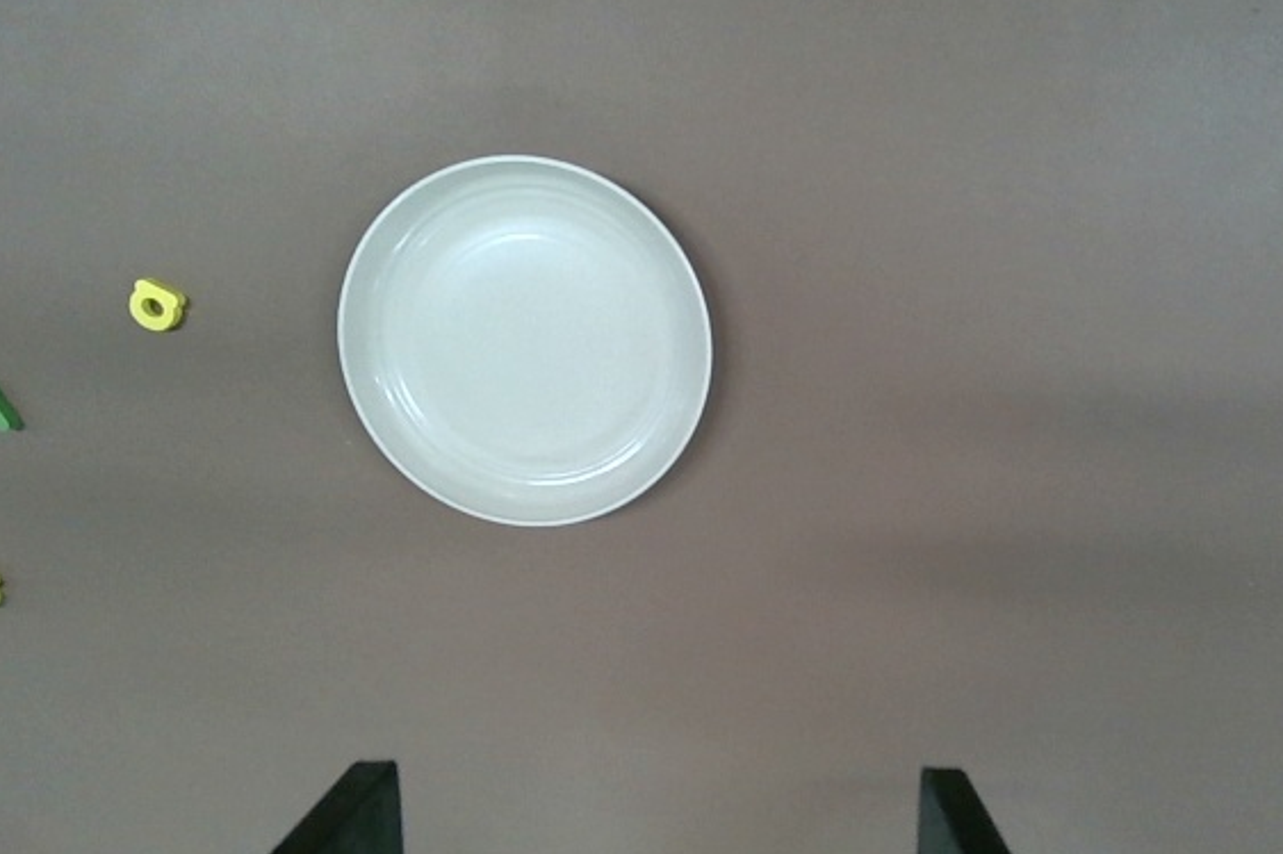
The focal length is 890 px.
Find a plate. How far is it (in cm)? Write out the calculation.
Position in the image: (525, 326)
Edges: (340, 340), (709, 340)
Apparent size = 709 − 340 = 369 px
Physical size ≈ 19.7 cm
Distance = focal length × physical size / apparent size = 890 × 19.7 / 369 = 47.5 cm
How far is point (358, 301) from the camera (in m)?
0.46
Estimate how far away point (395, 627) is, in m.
0.55
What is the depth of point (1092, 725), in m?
0.56
